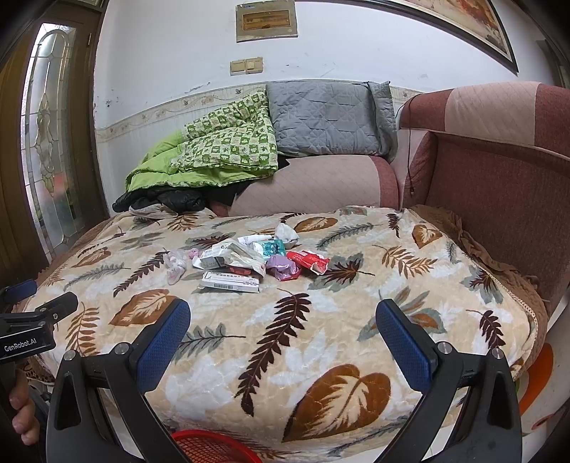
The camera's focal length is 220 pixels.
* **the green quilt at (220, 149) camera distance:** 793mm
* **viewer distance to the grey cushion at (324, 118):** 841mm
* **shallower of the teal packet at (271, 247) and the purple wrapper at (281, 268):** the purple wrapper
* **the surface at (451, 261) depth estimate:** 429mm
* **the red wrapper at (307, 260) depth value:** 448mm
